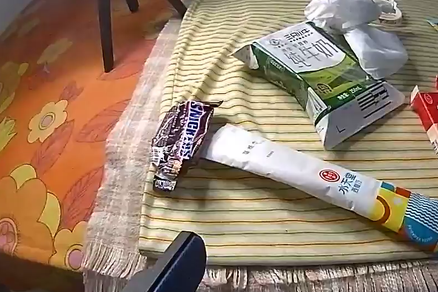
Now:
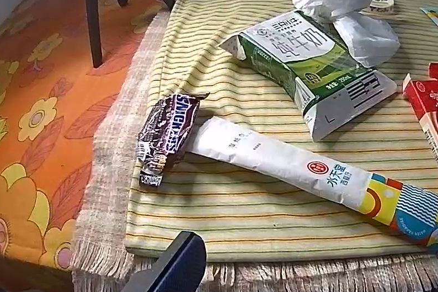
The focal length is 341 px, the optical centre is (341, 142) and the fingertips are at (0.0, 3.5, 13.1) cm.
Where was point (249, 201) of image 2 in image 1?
[261, 206]
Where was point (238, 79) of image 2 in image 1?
[250, 88]
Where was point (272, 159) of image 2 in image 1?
[284, 166]
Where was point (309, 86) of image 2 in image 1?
[321, 97]
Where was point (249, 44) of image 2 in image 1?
[262, 54]
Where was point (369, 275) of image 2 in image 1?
[378, 279]
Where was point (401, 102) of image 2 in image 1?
[409, 113]
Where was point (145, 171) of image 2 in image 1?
[159, 176]
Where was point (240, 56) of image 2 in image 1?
[253, 65]
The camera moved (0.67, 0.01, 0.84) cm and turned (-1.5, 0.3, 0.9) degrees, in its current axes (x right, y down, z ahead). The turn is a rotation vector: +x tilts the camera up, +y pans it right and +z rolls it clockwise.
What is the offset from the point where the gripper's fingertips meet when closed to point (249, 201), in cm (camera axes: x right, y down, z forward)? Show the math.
Match in image 1: (261, 206)
Lens distortion: too large to triangulate
Estimated depth ≈ 22.7 cm
Right of the camera ≈ -6.4 cm
Down from the camera ≈ 4.1 cm
From the fingertips = (right, down, depth) - fingertips = (-6.4, 4.1, 22.7) - (0.0, 3.5, 13.1) = (-6.4, 0.6, 9.6) cm
Between the fingers? no
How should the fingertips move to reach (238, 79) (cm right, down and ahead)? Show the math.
Match in image 1: (250, 88)
Lens distortion: small
With the camera's turn undone = (250, 88) rotated by (1.5, -0.3, -0.9) degrees = (247, 80)
Shift in x = 247 - 238 = 9 px, too small to triangulate
Estimated depth ≈ 29.6 cm
Right of the camera ≈ -9.4 cm
Down from the camera ≈ -5.7 cm
From the fingertips = (right, down, depth) - fingertips = (-9.4, -5.7, 29.6) - (0.0, 3.5, 13.1) = (-9.4, -9.2, 16.5) cm
Between the fingers? no
